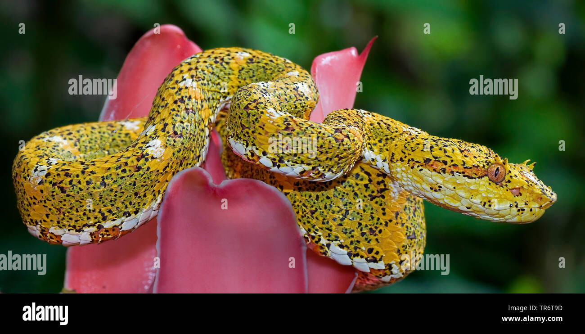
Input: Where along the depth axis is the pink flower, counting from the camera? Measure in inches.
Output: around 6.8 inches
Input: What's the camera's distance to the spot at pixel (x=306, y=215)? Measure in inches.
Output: around 7.1 inches
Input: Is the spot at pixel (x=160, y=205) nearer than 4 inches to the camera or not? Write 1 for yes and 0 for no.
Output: 0
